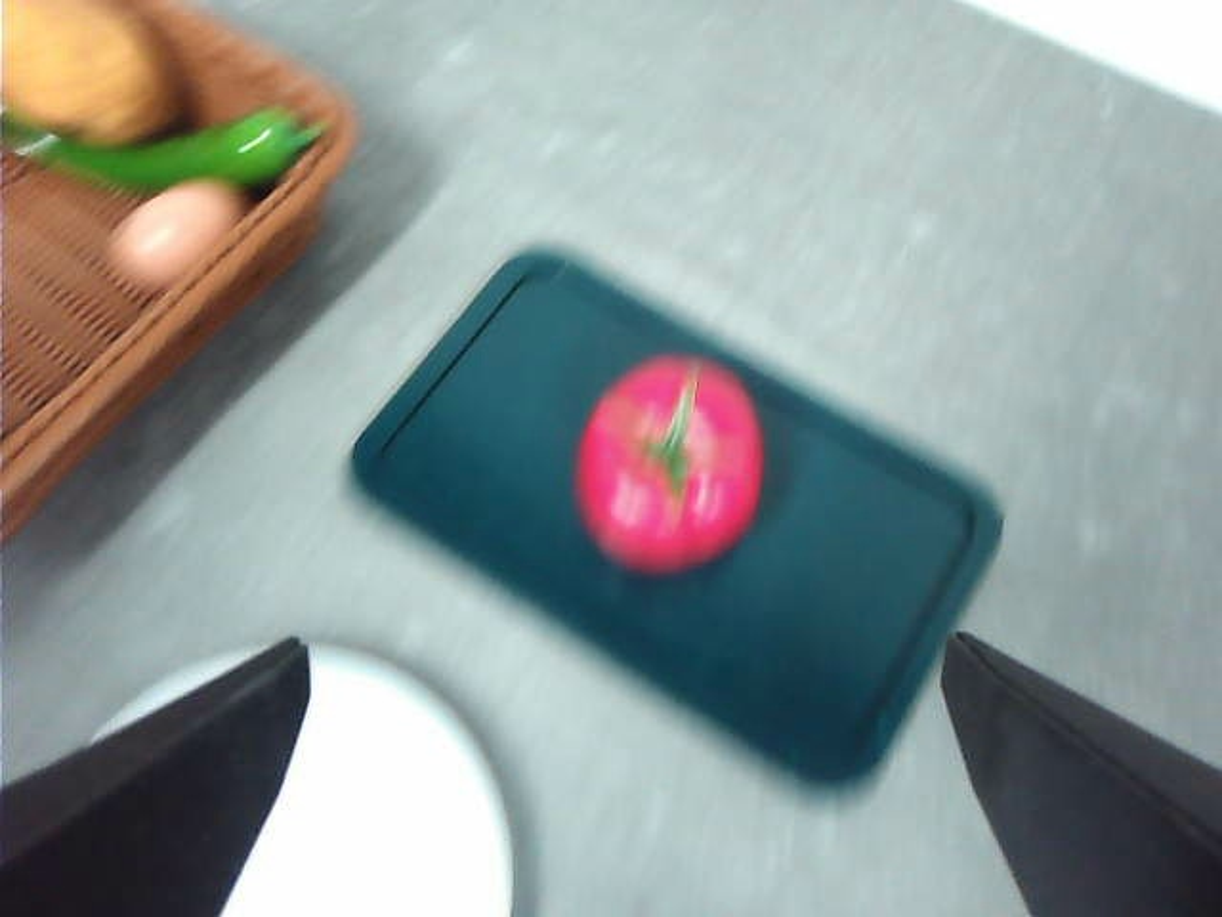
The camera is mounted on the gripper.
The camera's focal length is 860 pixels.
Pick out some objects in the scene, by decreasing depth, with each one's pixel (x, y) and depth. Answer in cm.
1. brown wicker basket: [83, 346], 40.7 cm
2. green chili pepper: [254, 149], 38.2 cm
3. brown egg: [168, 234], 37.5 cm
4. dark green tray: [810, 642], 36.8 cm
5. white plate: [386, 805], 34.4 cm
6. red tomato: [671, 457], 32.9 cm

